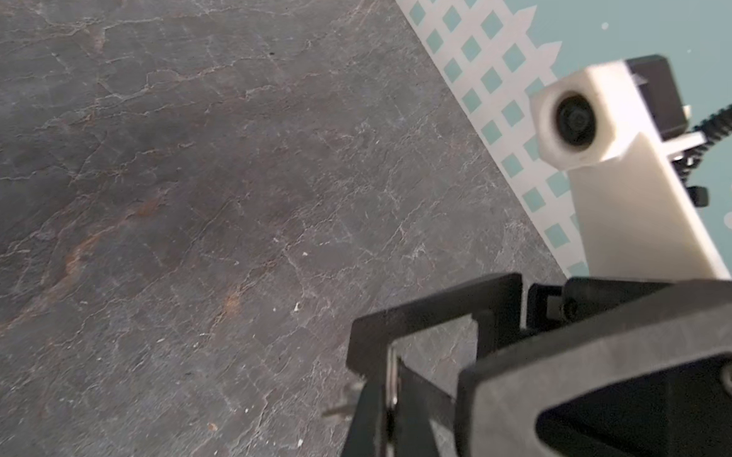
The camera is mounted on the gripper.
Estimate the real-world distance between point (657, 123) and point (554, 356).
101 millimetres

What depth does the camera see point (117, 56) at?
388 millimetres

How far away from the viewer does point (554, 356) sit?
89 millimetres

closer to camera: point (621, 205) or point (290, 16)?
point (621, 205)

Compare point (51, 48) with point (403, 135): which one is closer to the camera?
point (51, 48)

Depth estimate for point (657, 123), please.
141 millimetres

